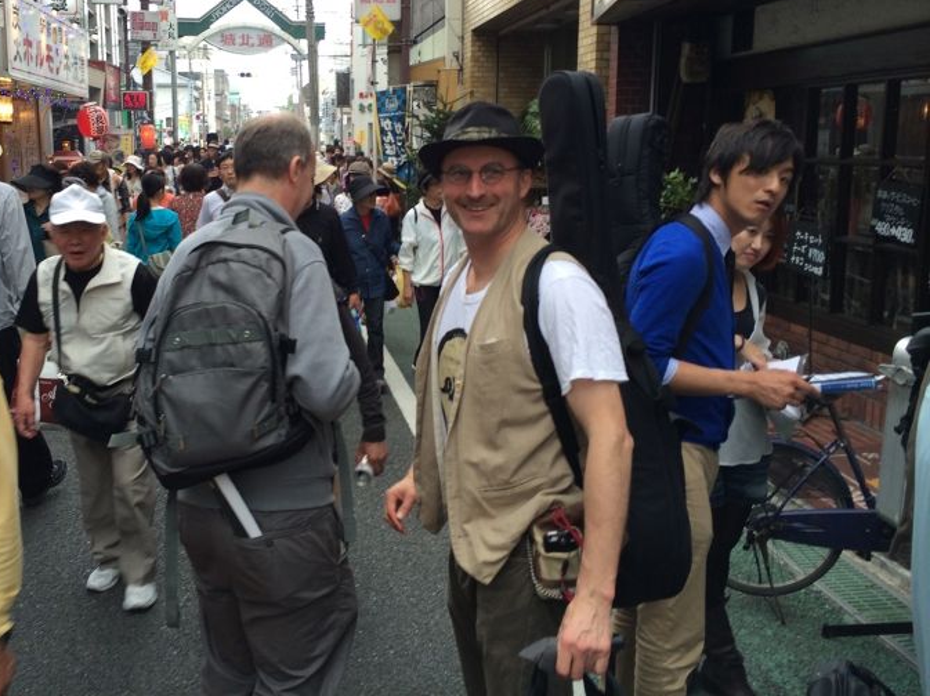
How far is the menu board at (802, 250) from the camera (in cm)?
582.4
